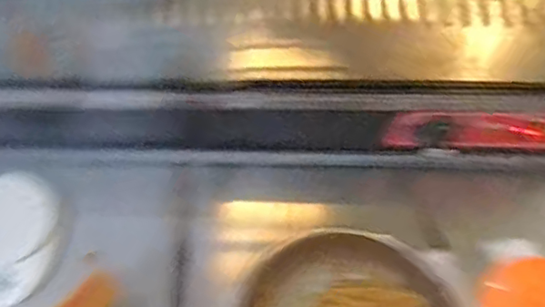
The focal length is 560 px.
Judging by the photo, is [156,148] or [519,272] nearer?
[519,272]

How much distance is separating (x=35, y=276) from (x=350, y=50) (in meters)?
0.43

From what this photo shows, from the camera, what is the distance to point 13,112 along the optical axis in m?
0.59

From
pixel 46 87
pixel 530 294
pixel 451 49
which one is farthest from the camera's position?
pixel 451 49

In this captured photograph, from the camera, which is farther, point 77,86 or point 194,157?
point 194,157

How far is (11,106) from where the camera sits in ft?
1.93

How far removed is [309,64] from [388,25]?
0.10m

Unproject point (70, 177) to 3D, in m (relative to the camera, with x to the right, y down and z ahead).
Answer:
(-0.240, 0.027, 0.637)

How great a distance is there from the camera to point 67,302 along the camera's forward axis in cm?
43.1

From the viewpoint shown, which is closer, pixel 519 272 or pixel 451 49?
pixel 519 272

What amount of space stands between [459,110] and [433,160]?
65 mm

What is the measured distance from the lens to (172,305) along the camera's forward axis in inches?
23.05

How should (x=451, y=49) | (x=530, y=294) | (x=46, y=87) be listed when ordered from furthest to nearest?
(x=451, y=49) → (x=46, y=87) → (x=530, y=294)

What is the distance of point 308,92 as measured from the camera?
624 mm

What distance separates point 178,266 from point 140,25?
289 millimetres

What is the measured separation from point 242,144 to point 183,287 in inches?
7.63

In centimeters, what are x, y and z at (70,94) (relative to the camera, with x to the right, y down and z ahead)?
(-22.5, -6.6, 60.3)

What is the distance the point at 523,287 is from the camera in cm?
50.2

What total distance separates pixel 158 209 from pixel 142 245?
0.173 ft

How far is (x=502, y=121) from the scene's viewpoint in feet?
2.19

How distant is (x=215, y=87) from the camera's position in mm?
585

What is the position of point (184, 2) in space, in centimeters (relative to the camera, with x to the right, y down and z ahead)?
(-9.9, -16.5, 62.5)

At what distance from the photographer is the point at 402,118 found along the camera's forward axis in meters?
0.66
